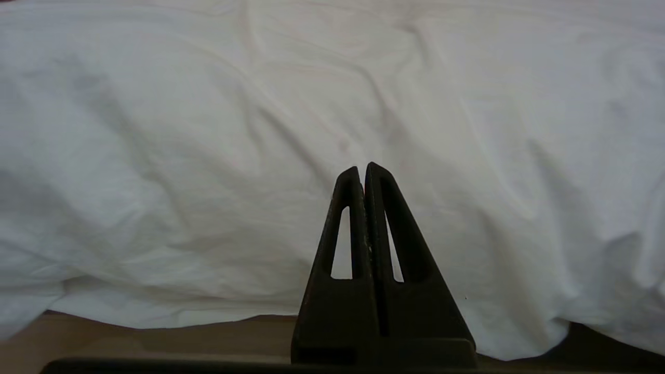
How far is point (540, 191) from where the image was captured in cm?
29.3

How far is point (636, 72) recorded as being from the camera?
0.32m

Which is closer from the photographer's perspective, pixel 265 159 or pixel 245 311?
pixel 265 159

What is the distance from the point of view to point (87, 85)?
0.32m

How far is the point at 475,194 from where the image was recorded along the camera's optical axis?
0.28 meters

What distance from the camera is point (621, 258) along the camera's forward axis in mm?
295

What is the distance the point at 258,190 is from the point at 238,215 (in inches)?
1.28

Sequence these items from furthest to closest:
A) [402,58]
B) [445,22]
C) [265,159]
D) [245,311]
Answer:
[245,311] → [445,22] → [402,58] → [265,159]

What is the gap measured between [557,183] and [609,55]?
16.3 centimetres

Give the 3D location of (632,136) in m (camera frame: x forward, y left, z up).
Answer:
(0.303, -0.270, 0.049)

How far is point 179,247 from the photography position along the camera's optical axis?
0.34 metres

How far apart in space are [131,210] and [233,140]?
0.416ft

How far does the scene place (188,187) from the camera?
31.2cm

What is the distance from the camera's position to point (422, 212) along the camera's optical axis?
0.30 meters

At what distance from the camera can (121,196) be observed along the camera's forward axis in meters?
0.33

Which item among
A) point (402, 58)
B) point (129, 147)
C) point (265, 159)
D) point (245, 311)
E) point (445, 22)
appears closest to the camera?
point (265, 159)

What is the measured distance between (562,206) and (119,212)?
40.7 cm

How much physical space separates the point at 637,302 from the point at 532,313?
0.10 m

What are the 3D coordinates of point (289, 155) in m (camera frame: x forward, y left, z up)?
(0.294, 0.038, 0.031)

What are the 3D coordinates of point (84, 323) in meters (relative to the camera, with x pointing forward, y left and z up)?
(0.768, 0.568, -0.303)

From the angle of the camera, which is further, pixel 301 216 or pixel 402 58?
pixel 402 58

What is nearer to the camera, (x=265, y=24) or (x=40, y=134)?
(x=40, y=134)

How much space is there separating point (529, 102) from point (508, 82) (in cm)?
3.1
